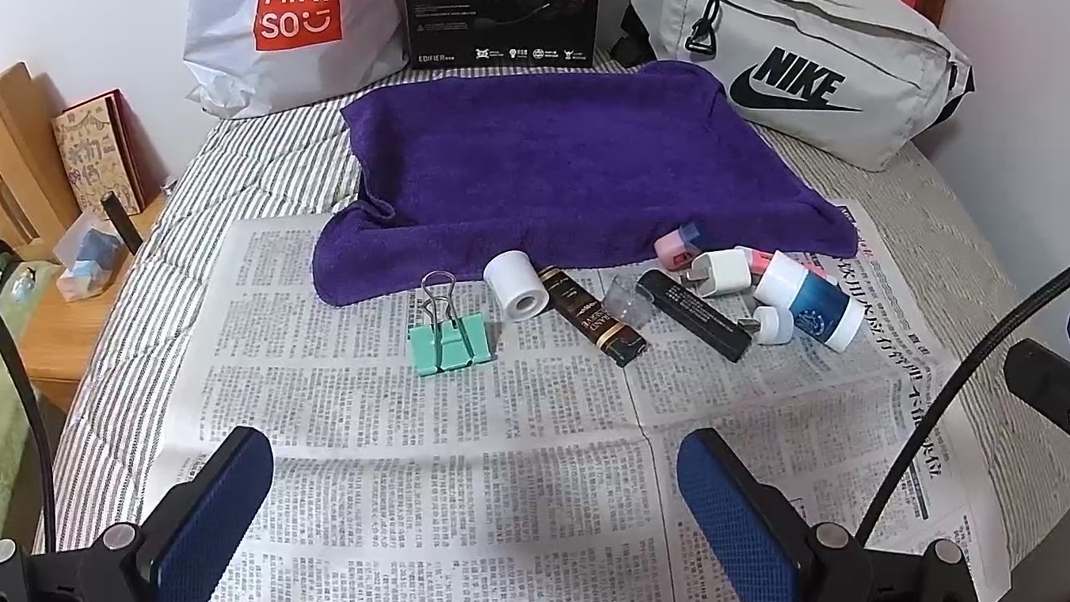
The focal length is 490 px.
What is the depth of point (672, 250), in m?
0.285
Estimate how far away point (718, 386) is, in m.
0.247
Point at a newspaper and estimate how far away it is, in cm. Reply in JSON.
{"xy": [452, 535], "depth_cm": 19.8}
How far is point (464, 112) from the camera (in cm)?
42.1
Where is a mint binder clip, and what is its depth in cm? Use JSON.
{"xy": [450, 341], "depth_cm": 26.1}
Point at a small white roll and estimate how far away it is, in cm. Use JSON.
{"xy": [517, 286], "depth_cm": 27.1}
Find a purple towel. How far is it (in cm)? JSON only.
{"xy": [563, 155], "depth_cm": 38.5}
